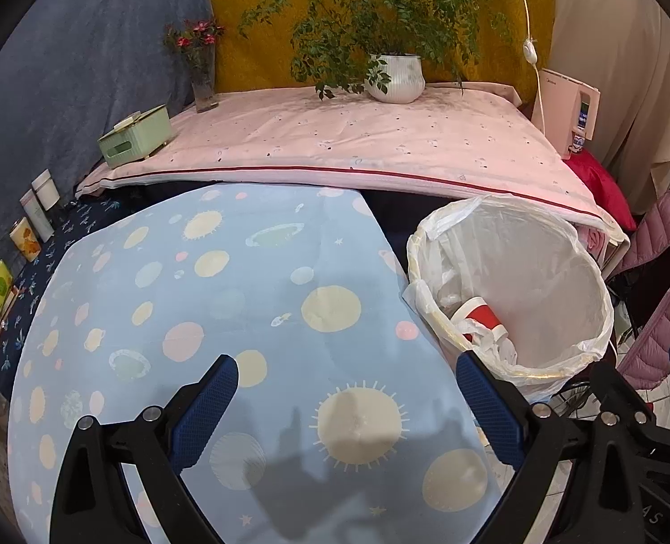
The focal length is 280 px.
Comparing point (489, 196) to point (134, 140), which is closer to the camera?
point (489, 196)

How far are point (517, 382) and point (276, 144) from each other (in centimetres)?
45.9

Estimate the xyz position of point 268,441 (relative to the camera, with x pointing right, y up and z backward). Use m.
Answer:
(-0.050, -0.125, -0.172)

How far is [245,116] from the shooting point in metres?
0.649

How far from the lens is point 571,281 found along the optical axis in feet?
0.857

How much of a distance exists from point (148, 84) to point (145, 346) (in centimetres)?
111.2

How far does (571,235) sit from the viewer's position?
25.7 centimetres

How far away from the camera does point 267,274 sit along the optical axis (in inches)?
11.28

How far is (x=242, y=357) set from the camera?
0.222 meters

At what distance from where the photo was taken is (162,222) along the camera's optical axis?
387mm

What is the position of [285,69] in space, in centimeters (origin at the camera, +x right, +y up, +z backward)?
(-19.9, 78.6, -85.0)

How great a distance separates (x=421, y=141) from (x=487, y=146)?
0.440ft

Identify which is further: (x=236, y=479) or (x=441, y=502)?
(x=236, y=479)

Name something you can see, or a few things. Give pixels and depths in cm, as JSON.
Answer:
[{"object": "pink-covered table", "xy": [344, 136], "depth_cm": 44.9}, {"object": "light blue planet-print cloth", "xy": [174, 297], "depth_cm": 27.6}, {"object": "flower vase", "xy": [203, 82], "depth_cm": 80.1}, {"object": "potted plant", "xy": [395, 78], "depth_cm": 54.9}, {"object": "green tissue box", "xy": [136, 136], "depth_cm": 47.8}]

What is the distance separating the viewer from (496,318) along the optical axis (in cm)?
38.5

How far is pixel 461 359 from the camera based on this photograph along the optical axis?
0.103 metres

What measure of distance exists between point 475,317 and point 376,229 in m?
0.220

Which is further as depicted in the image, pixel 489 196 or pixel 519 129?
pixel 519 129
